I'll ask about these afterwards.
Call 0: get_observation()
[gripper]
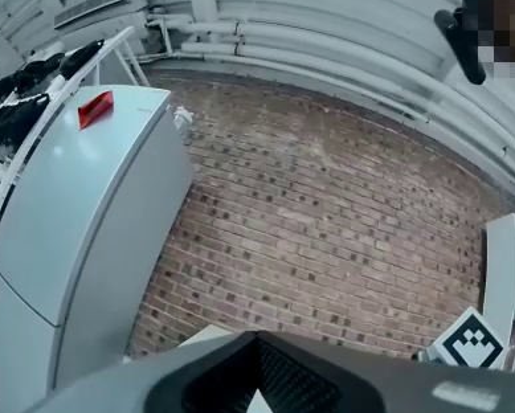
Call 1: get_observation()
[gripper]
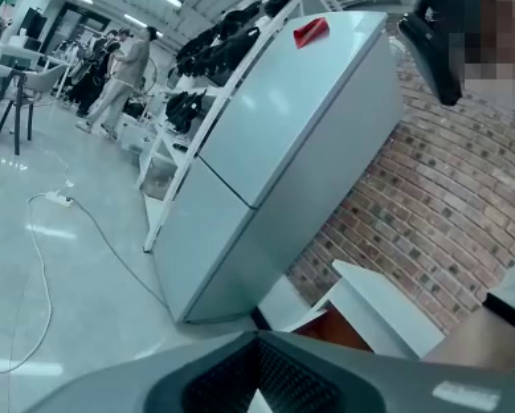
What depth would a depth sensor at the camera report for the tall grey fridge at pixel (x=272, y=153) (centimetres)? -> 64.0
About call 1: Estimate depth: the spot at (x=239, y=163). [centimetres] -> 73.2
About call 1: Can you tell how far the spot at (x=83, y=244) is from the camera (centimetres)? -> 84.3
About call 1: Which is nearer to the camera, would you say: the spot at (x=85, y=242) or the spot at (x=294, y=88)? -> spot at (x=294, y=88)
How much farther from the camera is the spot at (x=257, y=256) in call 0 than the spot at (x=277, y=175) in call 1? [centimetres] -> 37.7
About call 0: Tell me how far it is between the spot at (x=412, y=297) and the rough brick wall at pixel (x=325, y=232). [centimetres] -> 66.1
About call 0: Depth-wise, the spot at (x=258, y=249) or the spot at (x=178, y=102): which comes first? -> spot at (x=258, y=249)
